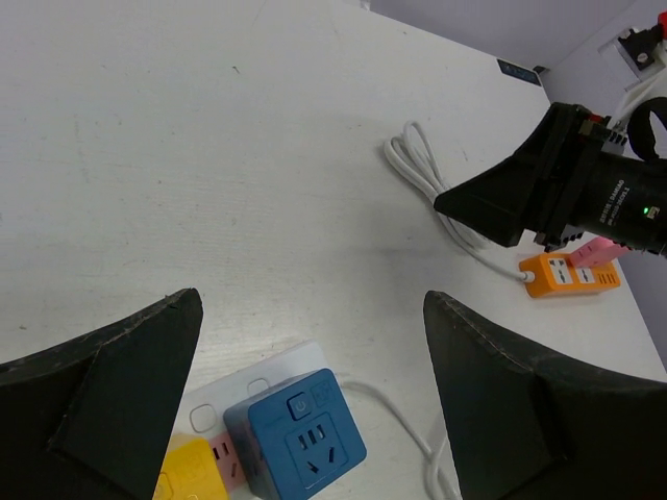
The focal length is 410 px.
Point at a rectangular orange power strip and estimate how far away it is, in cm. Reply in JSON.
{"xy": [557, 276], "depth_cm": 49.5}
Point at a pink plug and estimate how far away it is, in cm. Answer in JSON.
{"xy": [600, 250], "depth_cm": 48.4}
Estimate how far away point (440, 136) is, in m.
0.55
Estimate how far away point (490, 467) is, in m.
0.09
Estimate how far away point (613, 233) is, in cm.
27.1
